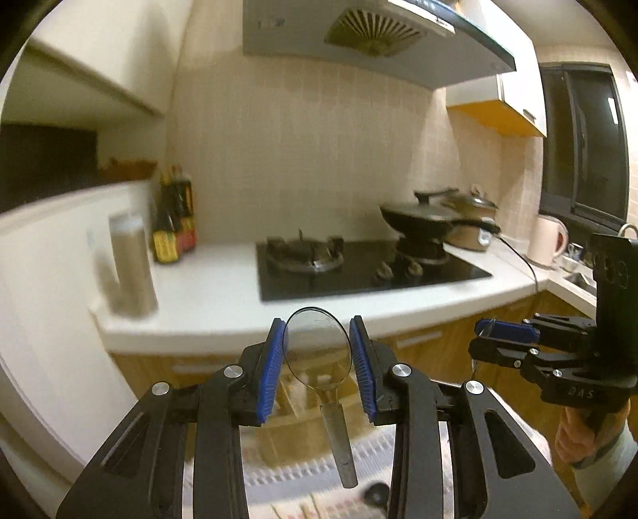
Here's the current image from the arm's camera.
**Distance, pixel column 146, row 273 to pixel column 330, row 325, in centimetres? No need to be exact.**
41 cm

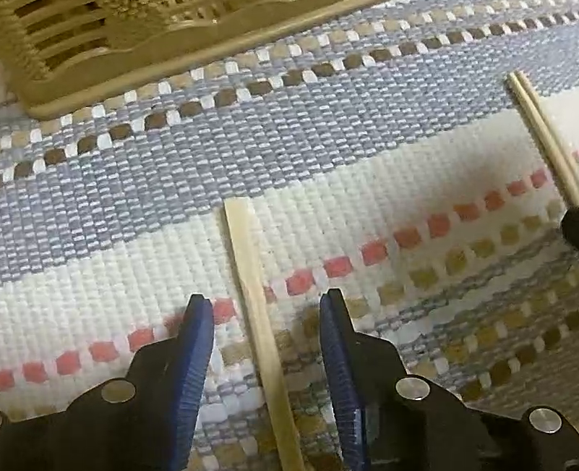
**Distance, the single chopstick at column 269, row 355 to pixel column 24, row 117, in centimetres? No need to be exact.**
12 cm

